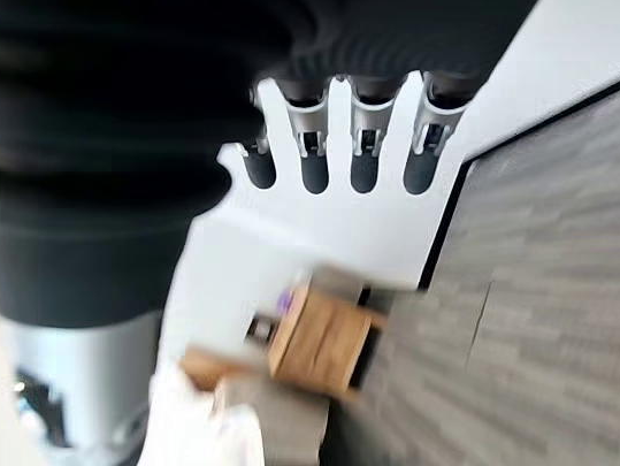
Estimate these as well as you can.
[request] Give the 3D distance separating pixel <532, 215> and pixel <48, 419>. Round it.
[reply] Approx. 45 inches
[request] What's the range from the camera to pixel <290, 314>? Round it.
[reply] Approx. 61 inches
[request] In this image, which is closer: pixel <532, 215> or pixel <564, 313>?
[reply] Pixel <564, 313>
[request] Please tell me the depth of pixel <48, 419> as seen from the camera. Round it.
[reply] Approx. 3 inches
